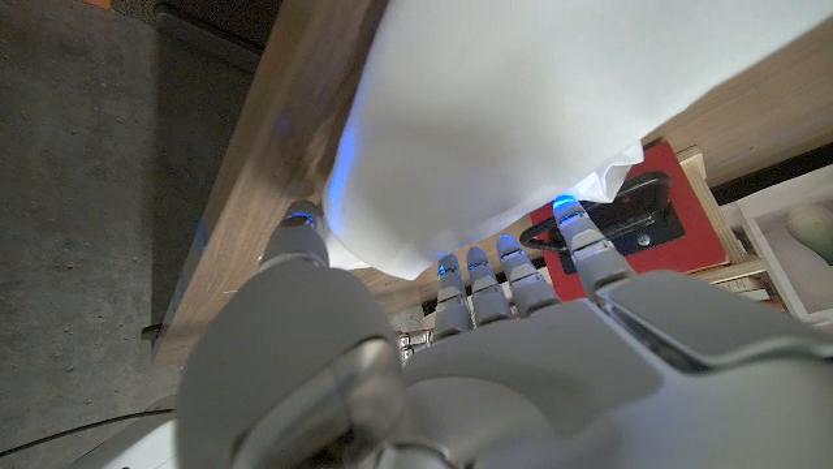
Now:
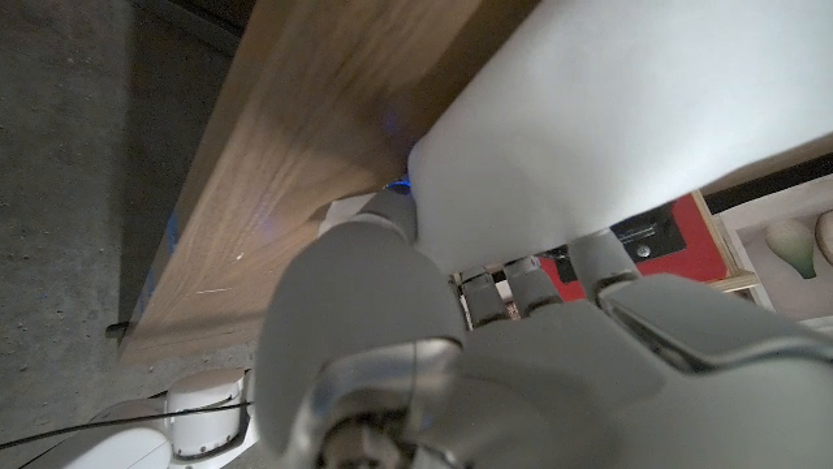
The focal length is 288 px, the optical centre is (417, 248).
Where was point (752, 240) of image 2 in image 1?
[772, 227]
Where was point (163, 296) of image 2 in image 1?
[193, 296]
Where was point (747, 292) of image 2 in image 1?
[769, 281]
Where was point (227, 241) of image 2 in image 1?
[249, 243]
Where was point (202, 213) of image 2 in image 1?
[227, 217]
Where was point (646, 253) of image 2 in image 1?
[646, 241]
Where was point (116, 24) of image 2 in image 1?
[143, 48]
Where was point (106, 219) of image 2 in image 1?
[138, 230]
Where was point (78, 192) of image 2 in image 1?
[113, 206]
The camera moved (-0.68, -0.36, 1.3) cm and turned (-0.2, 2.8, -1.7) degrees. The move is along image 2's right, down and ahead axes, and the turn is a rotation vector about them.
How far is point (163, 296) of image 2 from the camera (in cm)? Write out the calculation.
Same point in image 1: (193, 296)
Lens distortion: small
Without the rotation = (193, 296) rotated by (0.2, -2.8, 1.7) degrees = (168, 290)
Parallax in y = 290 - 296 = -6 px, too small to triangulate
Estimated depth ≈ 23.2 cm
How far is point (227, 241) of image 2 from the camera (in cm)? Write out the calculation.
Same point in image 1: (249, 243)
Lens distortion: small
Without the rotation = (249, 243) rotated by (0.2, -2.8, 1.7) degrees = (230, 236)
Parallax in y = 236 - 241 = -5 px, too small to triangulate
Estimated depth ≈ 17.1 cm
